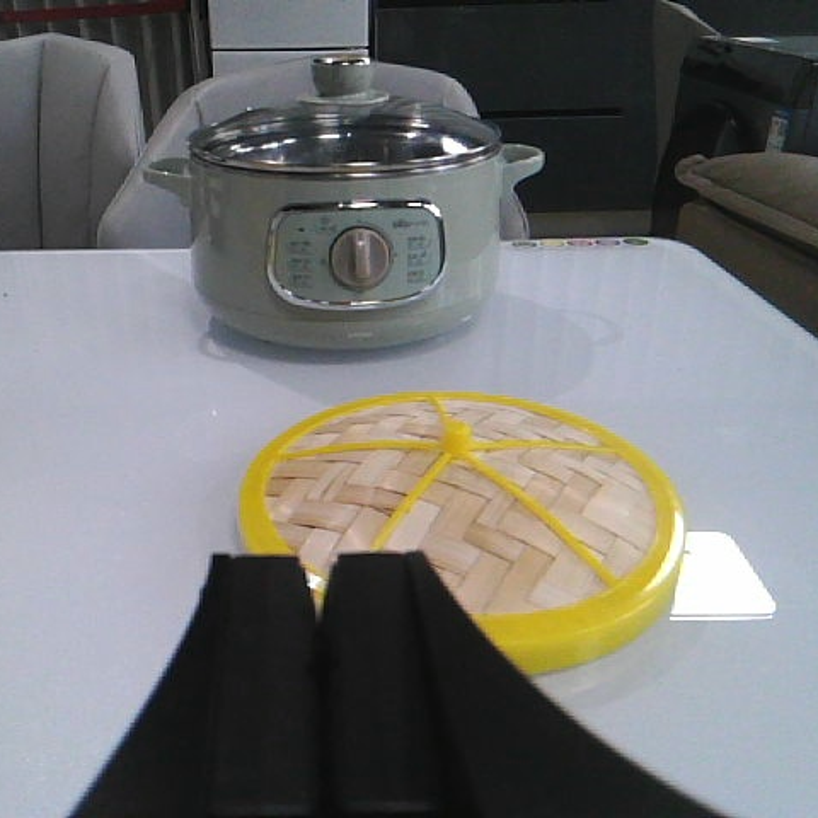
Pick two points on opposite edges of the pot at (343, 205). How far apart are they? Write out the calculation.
Physical size ≈ 25.2 cm
Edge pixels: (192, 136), (490, 294)
Size in the image = √((490 − 192)² + (294 − 136)²) = 337 px
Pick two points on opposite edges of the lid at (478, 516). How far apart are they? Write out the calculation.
Physical size ≈ 21.5 cm
Edge pixels: (274, 441), (673, 589)
Size in the image = √((673 − 274)² + (589 − 441)²) = 426 px
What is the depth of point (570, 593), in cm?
35.3
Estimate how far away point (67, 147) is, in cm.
147.0
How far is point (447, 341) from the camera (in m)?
0.649
